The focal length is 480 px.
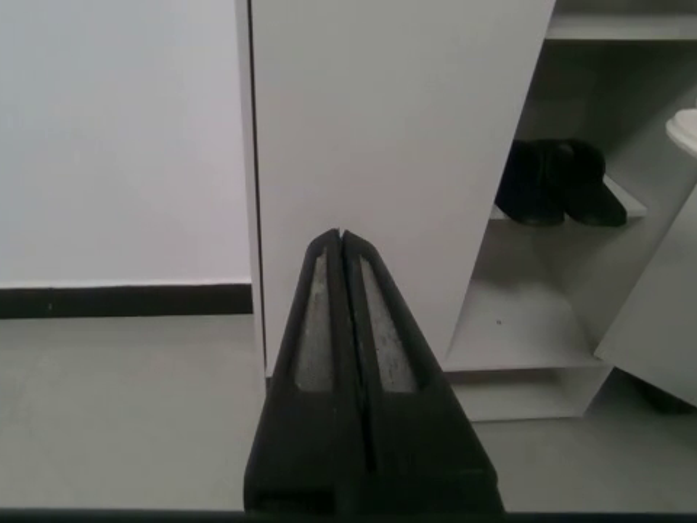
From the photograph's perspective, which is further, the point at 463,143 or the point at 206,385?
the point at 206,385

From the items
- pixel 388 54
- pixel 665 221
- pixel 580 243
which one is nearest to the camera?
pixel 388 54

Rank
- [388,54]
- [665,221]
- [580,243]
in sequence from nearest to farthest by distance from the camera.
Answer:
[388,54], [665,221], [580,243]

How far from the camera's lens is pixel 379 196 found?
465mm

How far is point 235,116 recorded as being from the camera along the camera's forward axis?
661 millimetres

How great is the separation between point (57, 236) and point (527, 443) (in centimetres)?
81.3

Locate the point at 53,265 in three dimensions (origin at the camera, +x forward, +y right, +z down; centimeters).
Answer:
(76.5, -50.4, 0.6)

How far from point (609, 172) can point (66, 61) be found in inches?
29.17

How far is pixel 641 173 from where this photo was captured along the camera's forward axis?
2.056 ft

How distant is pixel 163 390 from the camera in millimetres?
747

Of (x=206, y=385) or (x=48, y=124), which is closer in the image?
(x=48, y=124)

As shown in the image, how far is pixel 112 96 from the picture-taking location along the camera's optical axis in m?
0.62

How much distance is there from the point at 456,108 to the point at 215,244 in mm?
496

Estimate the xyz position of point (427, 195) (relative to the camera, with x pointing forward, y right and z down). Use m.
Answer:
(0.475, 0.076, -0.064)

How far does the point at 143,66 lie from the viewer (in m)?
0.61

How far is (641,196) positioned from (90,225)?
78.6 centimetres

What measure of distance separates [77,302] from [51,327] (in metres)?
0.07

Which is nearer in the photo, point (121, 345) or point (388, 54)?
point (388, 54)

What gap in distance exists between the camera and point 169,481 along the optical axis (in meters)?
0.64

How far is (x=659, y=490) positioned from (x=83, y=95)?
38.61 inches

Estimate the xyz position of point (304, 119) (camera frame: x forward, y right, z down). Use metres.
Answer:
(0.403, -0.038, -0.120)

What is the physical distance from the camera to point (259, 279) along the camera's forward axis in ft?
1.63

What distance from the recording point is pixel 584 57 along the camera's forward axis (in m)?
0.69
